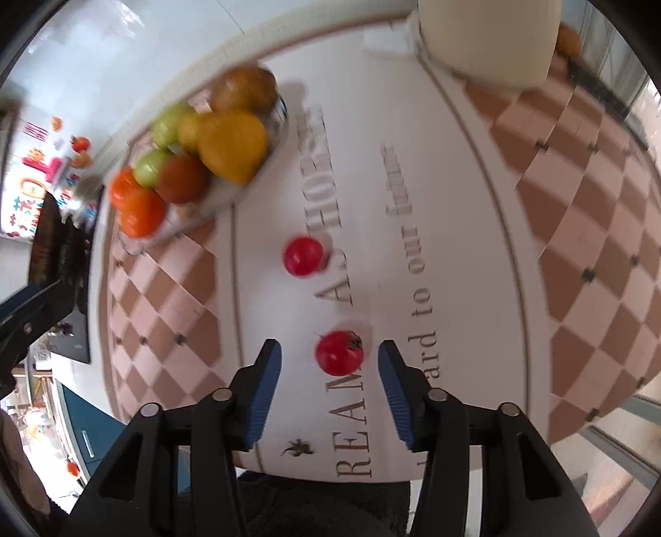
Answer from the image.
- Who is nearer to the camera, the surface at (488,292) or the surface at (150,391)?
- the surface at (488,292)
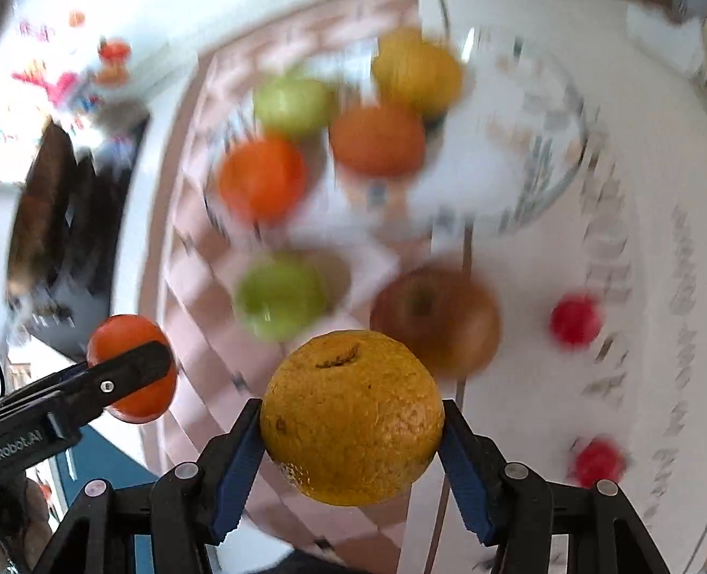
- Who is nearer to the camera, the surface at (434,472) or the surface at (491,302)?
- the surface at (491,302)
